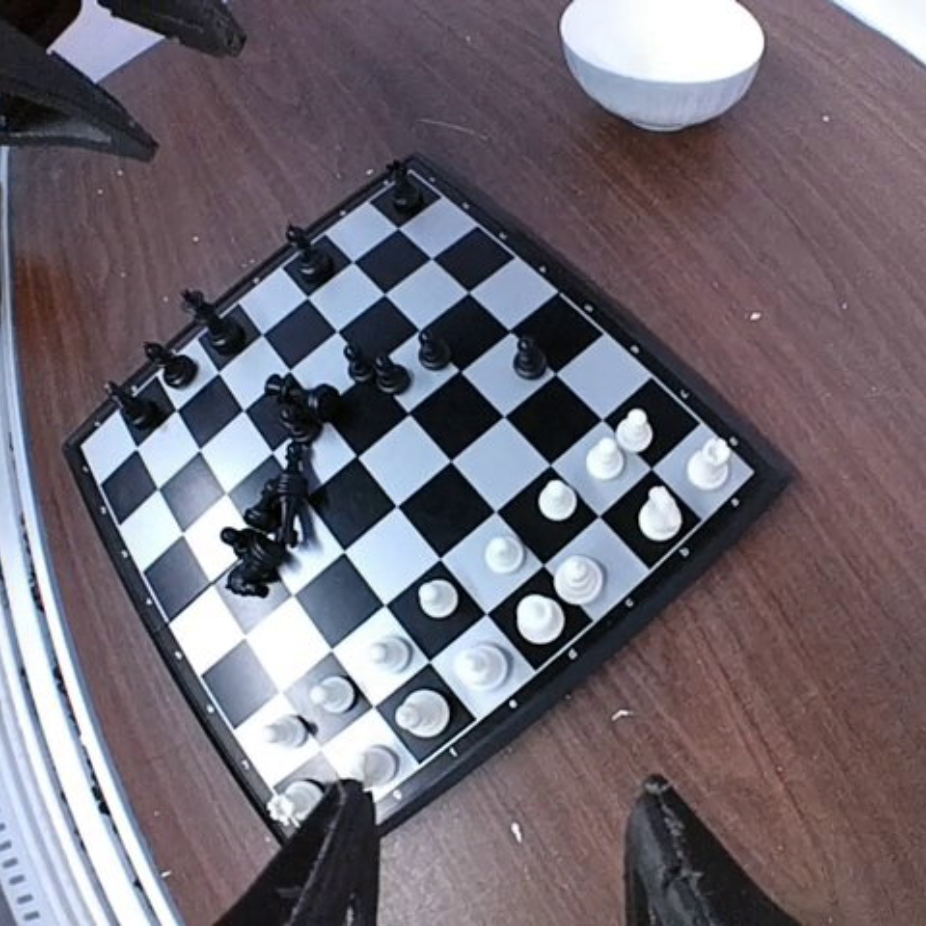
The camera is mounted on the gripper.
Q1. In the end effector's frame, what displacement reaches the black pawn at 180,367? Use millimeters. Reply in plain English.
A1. Approximately 171 millimetres to the left, 0 millimetres up and 259 millimetres forward.

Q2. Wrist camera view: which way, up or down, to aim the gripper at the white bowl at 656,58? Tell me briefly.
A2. Looks like up.

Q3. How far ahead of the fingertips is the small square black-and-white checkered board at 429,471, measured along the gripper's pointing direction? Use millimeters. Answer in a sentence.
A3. I'd say 205 millimetres.

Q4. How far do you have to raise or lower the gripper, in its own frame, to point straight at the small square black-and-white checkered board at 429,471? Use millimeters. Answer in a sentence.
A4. In the gripper frame, the vertical correction needed to align with the small square black-and-white checkered board at 429,471 is 37 millimetres down.

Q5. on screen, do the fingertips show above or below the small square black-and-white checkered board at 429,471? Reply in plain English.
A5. The fingertips appear below the small square black-and-white checkered board at 429,471 in the photo.

